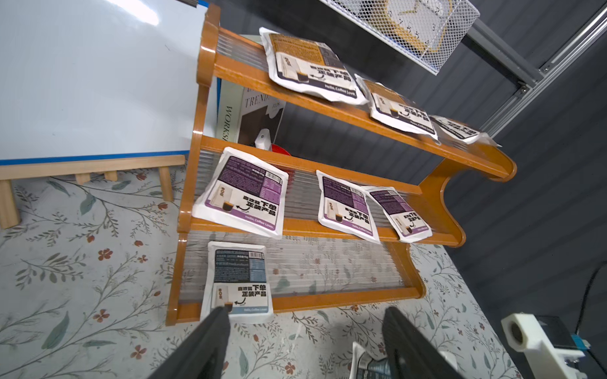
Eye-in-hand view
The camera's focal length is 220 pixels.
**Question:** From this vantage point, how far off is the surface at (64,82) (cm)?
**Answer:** 26.4 cm

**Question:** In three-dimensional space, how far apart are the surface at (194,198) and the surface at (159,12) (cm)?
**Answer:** 24.3 cm

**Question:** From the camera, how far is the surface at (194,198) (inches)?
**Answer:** 9.5 in

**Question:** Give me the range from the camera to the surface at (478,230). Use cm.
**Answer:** 68.8 cm

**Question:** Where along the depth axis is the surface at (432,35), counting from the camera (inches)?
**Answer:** 16.3 in

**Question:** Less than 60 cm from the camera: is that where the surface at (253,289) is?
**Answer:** Yes

